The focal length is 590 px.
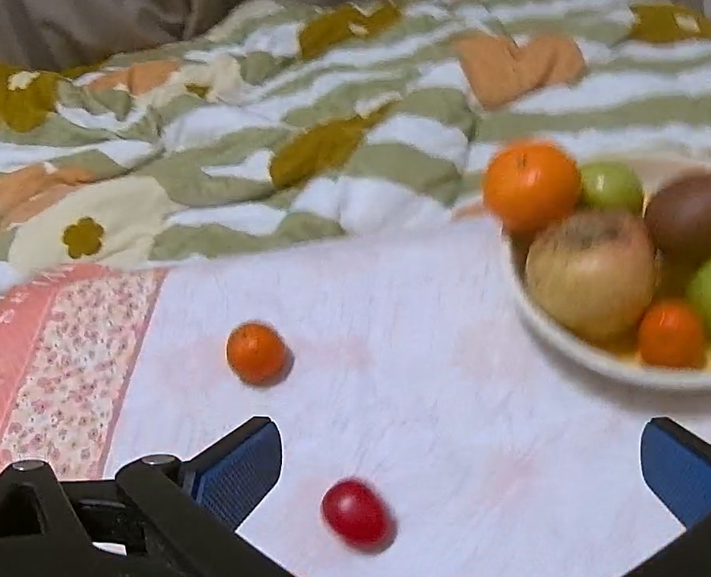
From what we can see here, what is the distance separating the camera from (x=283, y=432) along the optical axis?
1.094 feet

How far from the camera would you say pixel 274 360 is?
352mm

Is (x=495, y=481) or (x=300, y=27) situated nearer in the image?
(x=495, y=481)

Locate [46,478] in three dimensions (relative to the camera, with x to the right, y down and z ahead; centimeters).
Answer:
(-5.0, 3.0, 8.4)

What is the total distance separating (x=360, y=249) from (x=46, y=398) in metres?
0.26

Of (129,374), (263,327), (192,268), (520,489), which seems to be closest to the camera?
(520,489)

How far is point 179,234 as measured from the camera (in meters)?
0.80

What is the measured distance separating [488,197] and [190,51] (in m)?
1.09

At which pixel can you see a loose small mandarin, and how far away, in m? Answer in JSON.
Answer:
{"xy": [258, 353], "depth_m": 0.349}

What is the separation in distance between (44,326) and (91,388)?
0.329ft

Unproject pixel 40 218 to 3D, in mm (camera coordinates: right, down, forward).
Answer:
(-503, -106, 855)

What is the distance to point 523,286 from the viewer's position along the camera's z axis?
326mm

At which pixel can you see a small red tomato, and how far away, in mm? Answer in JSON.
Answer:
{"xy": [354, 512], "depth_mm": 267}

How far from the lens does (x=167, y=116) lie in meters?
1.00

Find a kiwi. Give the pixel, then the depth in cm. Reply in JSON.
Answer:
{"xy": [696, 217], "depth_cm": 27.7}

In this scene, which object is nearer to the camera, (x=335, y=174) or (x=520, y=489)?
(x=520, y=489)

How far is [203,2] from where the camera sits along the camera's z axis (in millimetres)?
1285

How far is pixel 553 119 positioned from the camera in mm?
813

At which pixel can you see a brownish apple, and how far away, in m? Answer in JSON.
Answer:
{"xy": [591, 273], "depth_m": 0.281}

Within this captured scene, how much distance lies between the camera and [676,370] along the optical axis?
27.5 centimetres

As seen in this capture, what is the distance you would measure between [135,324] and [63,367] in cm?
6.8
